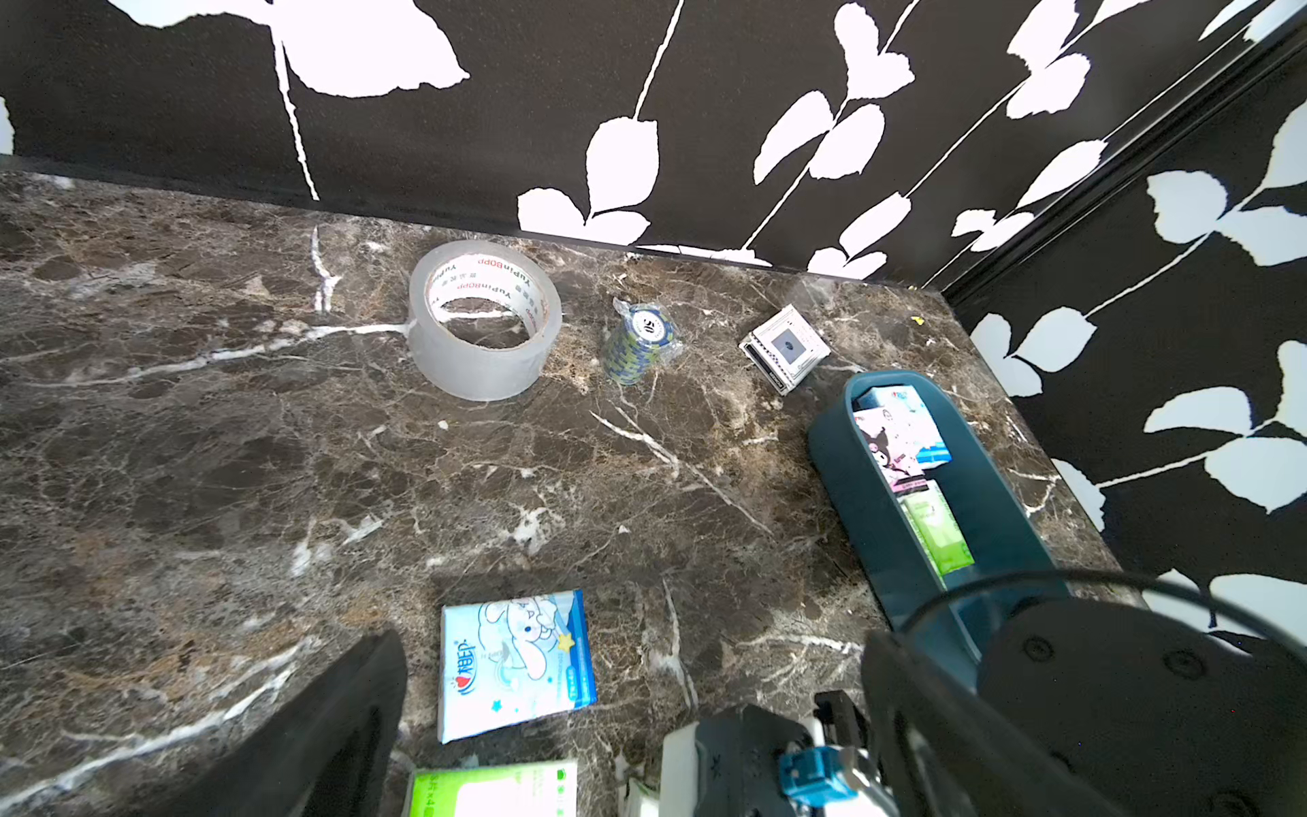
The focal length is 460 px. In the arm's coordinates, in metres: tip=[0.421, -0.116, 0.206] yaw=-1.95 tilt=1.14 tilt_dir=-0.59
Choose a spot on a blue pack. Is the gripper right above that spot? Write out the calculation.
Blue pack: at (517, 664)
Spot straight below the gripper: (503, 711)
Offset right in the image ≈ 0.002 m
Offset up in the image ≈ 0.018 m
Image right, in the arm's axes = (cos(yaw), sin(yaw)) = (cos(-1.95), sin(-1.95)) = (-0.370, -0.929)
Image up, in the arm's axes = (-sin(yaw), cos(yaw)) = (0.929, -0.370)
Move = offset right × image right + offset up × image up = 0.002 × (-0.370, -0.929) + 0.018 × (0.929, -0.370) = (0.016, -0.009) m
Target = tip + move = (0.421, -0.116) + (0.016, -0.009) = (0.437, -0.125) m
Distance to move = √(0.016² + (-0.009)²) = 0.018 m
Lined up (within 0.02 m)? 0.018 < 0.02, so yes
